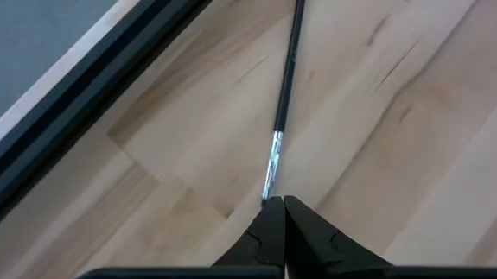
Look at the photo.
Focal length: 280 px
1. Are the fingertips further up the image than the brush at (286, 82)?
no
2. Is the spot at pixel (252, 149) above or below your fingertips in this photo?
above
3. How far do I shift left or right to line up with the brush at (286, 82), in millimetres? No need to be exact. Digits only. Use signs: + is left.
-8
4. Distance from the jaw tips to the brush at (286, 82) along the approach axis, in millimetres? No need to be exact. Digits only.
83
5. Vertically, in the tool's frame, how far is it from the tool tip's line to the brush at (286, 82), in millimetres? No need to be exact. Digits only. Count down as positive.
-40
